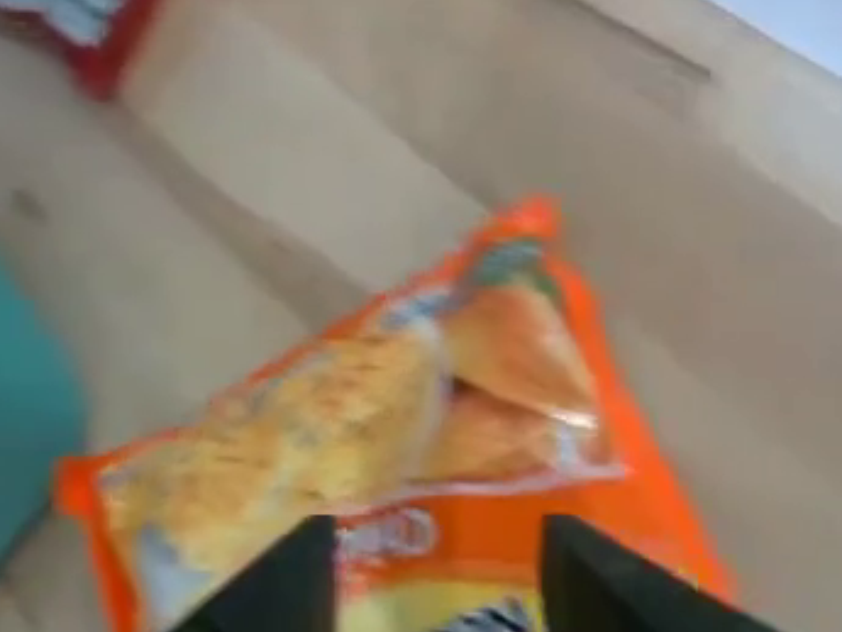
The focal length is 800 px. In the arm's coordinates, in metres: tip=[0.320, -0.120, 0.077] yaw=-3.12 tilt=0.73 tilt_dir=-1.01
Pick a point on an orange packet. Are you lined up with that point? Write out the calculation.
Orange packet: at (386, 477)
Spot straight below the gripper: (574, 583)
Gap right in the image ≈ -0.032 m
Gap up in the image ≈ 0.021 m
Image right, in the arm's axes = (cos(yaw), sin(yaw)) = (cos(-3.12), sin(-3.12)) = (-1.000, -0.022)
Image up, in the arm's axes = (-sin(yaw), cos(yaw)) = (0.022, -1.000)
Move = gap right × image right + gap up × image up = -0.032 × (-1.000, -0.022) + 0.021 × (0.022, -1.000) = (0.032, -0.020) m
Target = tip + move = (0.320, -0.120) + (0.032, -0.020) = (0.352, -0.140) m
Length of the move = √(0.032² + (-0.020)²) = 0.038 m
Lined up (within 0.02 m)? 0.038 ≥ 0.02, so no
